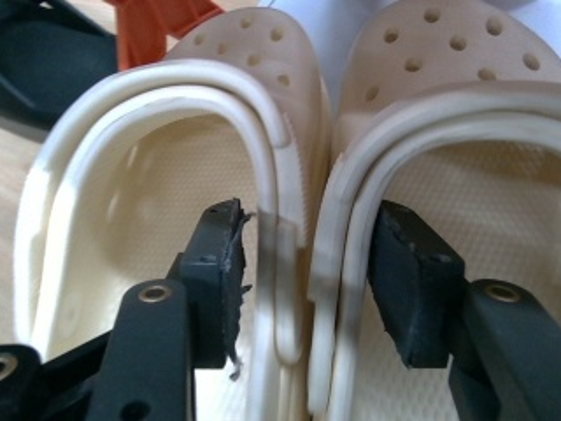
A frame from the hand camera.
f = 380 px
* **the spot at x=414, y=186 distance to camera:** 142 millimeters
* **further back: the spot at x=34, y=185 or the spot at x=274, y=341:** the spot at x=34, y=185
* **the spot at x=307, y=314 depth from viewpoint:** 103 millimeters
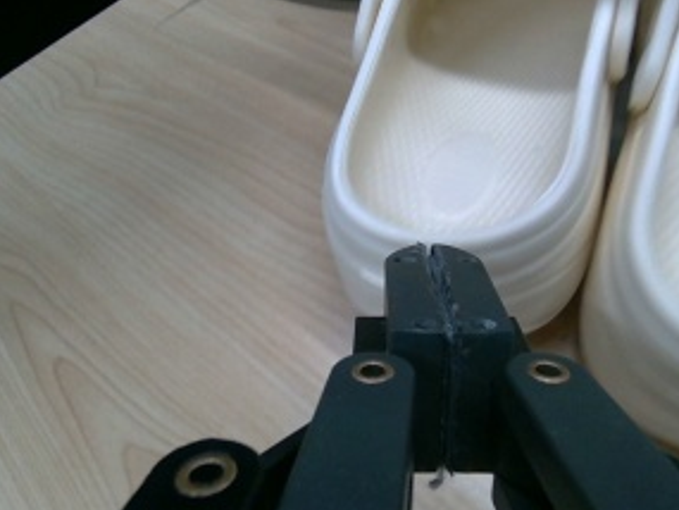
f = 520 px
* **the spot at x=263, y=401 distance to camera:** 190 millimeters
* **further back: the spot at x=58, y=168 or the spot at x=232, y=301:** the spot at x=58, y=168
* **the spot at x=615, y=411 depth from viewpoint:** 61 millimeters
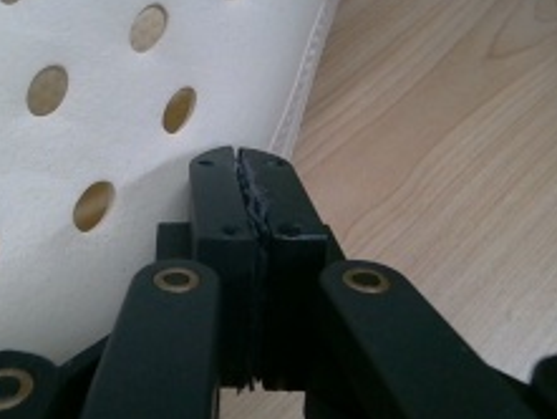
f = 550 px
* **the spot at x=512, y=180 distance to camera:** 203 millimeters
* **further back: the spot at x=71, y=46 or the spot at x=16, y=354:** the spot at x=71, y=46
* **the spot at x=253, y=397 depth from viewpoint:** 152 millimeters
